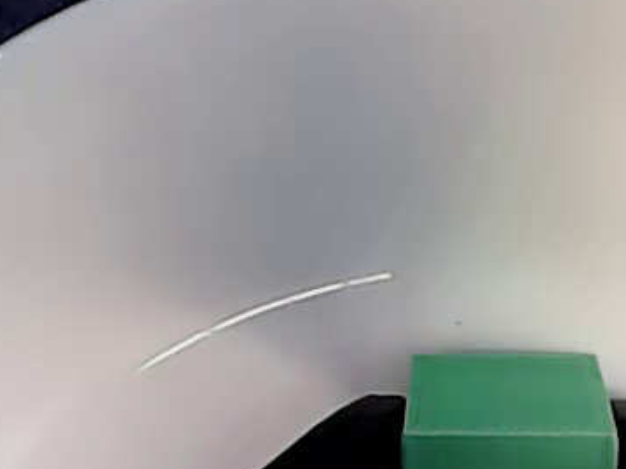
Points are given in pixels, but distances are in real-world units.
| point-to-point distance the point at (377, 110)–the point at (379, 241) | 16 mm. |
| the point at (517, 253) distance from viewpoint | 101 mm. |
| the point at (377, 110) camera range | 97 mm. |
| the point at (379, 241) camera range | 106 mm. |
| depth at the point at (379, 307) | 110 mm. |
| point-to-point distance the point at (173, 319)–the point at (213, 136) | 26 mm. |
